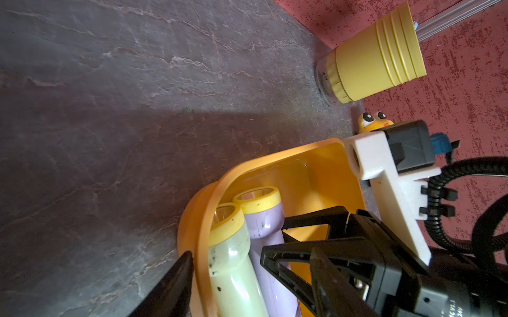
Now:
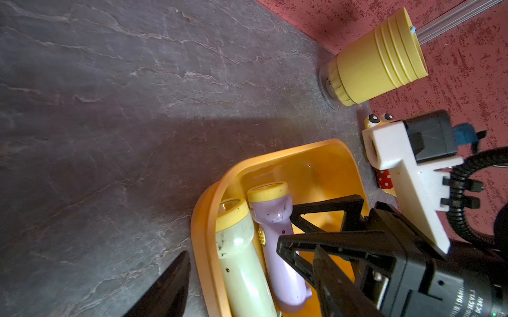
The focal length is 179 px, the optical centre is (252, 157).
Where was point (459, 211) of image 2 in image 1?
moved
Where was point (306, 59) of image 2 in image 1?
[303, 51]
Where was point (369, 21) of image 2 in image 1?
[367, 15]
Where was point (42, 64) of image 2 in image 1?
out of view
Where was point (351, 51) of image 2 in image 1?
[351, 46]
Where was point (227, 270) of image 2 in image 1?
[218, 289]
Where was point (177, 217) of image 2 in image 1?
[161, 227]
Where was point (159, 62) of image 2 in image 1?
[141, 42]
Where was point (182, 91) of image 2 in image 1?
[169, 78]
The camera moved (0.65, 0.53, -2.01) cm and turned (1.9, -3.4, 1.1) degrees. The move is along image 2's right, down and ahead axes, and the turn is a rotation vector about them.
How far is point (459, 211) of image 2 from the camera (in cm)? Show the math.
Match in image 1: it moved, so can't triangulate
Depth: about 12.9 cm
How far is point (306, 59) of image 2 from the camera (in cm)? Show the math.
Match in image 1: (303, 51)
Lens distortion: small, but non-square pixels can throw off triangulation
Depth: about 38.0 cm
